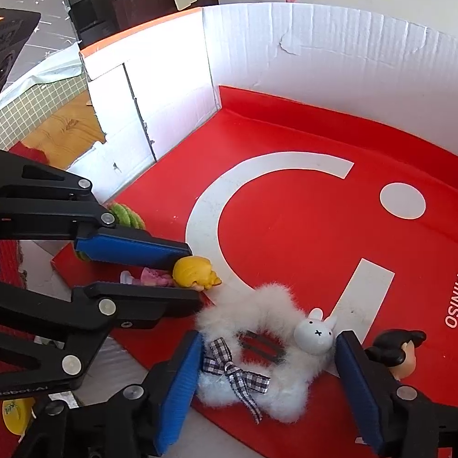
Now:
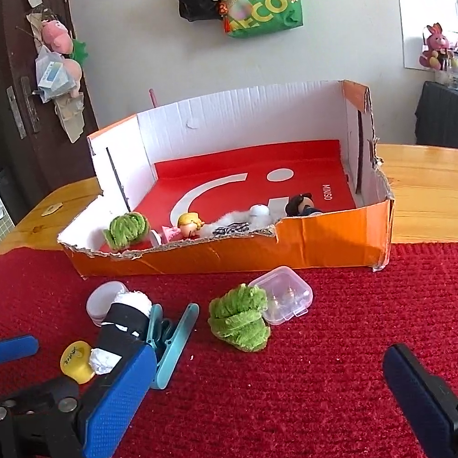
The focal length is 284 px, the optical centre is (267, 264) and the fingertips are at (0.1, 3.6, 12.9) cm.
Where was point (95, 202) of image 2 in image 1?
[91, 152]
